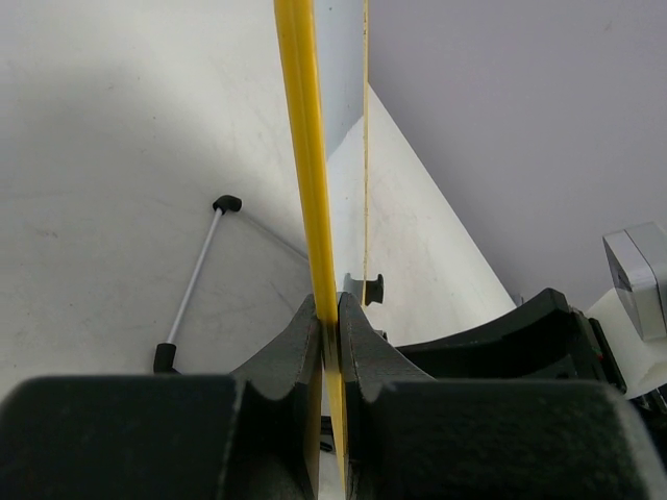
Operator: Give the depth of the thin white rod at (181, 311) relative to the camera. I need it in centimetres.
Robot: 25.6cm
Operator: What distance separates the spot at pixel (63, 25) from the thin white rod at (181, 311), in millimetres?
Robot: 219mm
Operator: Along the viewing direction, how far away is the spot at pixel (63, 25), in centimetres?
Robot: 28.3cm
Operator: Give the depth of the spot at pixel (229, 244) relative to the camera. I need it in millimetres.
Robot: 312mm
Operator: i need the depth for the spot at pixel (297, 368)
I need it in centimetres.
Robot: 8.2cm
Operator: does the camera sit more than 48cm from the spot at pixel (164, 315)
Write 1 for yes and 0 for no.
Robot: 0
